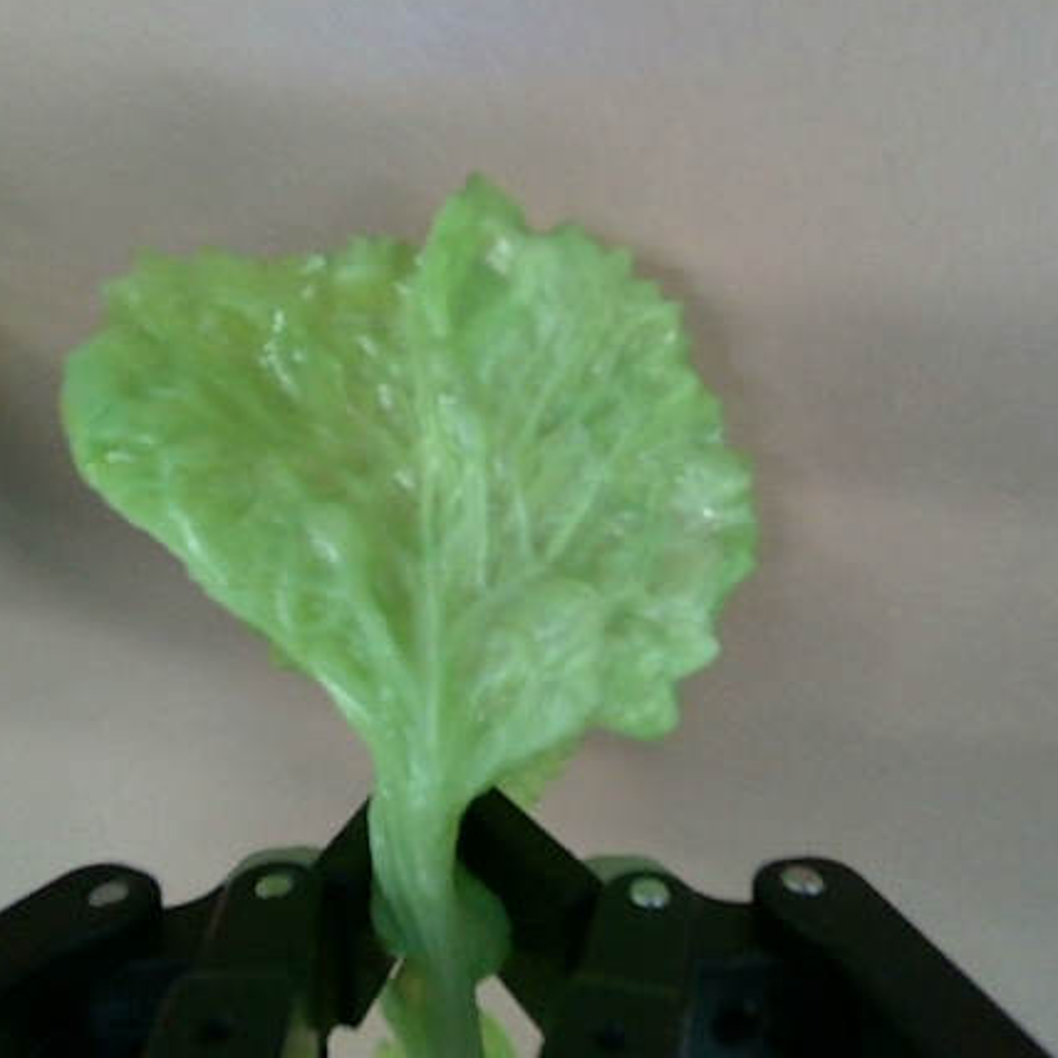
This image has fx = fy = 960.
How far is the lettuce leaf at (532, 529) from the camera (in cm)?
14.2
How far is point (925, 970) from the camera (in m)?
0.091
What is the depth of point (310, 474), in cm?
13.5
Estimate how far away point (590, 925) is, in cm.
10.5
